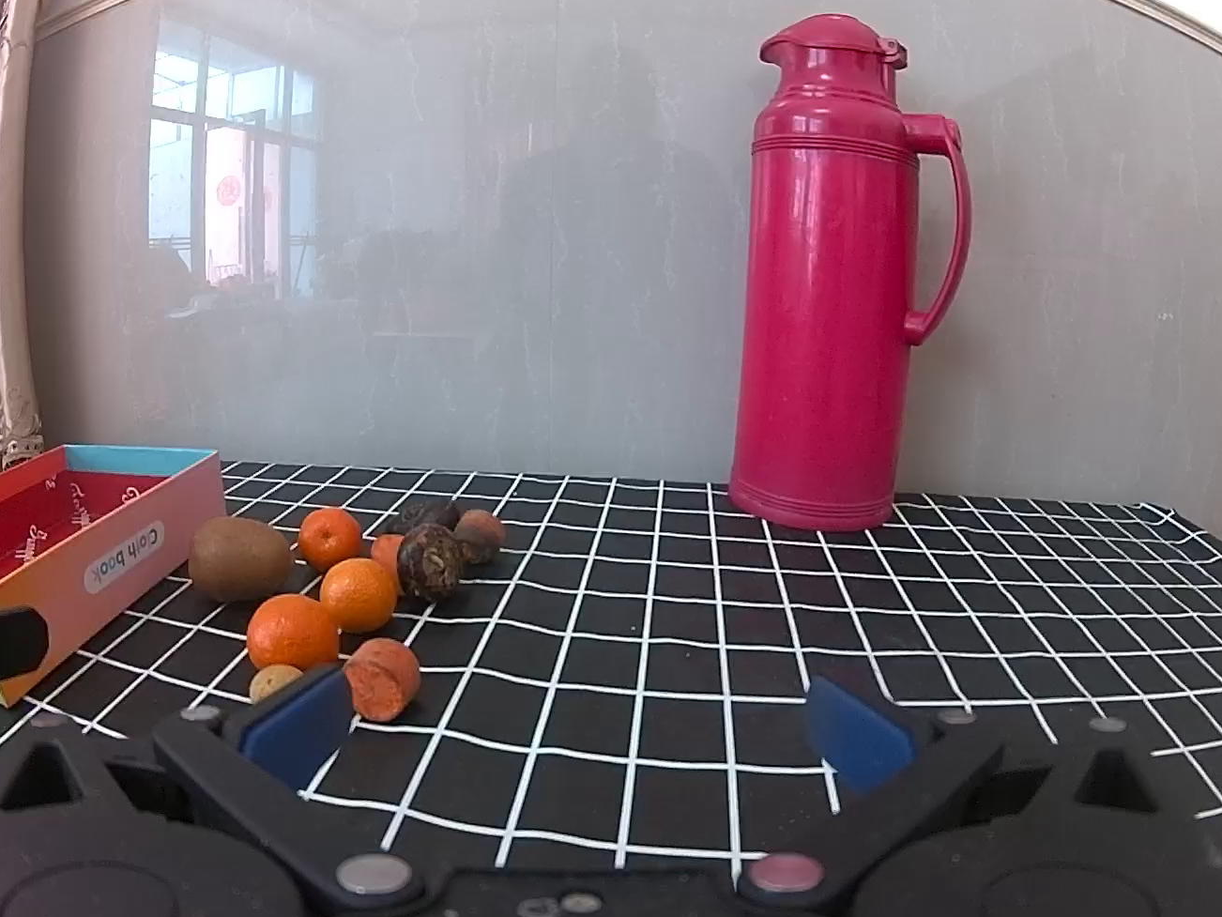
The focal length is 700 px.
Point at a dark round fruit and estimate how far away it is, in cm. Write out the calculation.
Pixel: (430, 558)
Edges: (430, 524), (430, 600)
Apparent size = 600 − 524 = 76 px
Physical size ≈ 4.0 cm
Depth = focal length × physical size / apparent size = 700 × 4.0 / 76 = 36.8 cm
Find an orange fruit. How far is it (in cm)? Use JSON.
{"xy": [289, 631], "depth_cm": 27.5}
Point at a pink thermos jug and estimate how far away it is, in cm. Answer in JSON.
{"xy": [832, 321], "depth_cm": 44.4}
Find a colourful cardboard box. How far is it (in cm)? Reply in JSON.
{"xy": [65, 503], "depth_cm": 44.1}
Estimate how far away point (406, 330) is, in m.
0.590
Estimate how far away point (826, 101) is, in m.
0.397
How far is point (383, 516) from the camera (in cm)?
48.9
